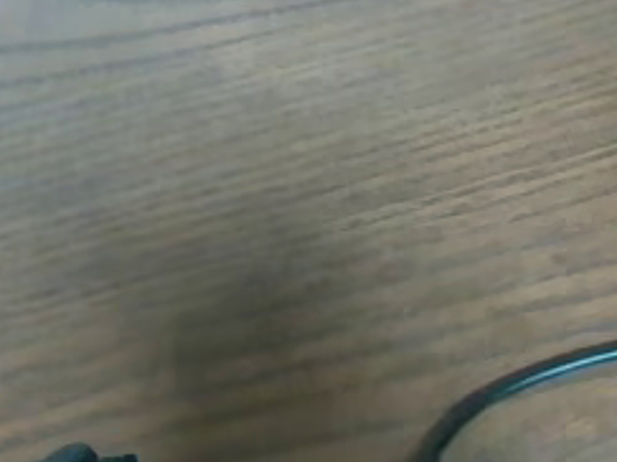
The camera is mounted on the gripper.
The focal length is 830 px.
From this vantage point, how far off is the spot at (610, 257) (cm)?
The spot at (610, 257) sits about 27.0 cm away.
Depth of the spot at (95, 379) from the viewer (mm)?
It's roughly 268 mm from the lens.
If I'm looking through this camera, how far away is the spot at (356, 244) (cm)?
I'd say 28.2 cm.
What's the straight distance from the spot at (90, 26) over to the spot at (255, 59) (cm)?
The distance is about 7.0 cm.
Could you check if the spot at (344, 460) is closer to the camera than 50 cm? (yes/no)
yes
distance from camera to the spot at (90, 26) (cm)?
Close to 34.2 cm.
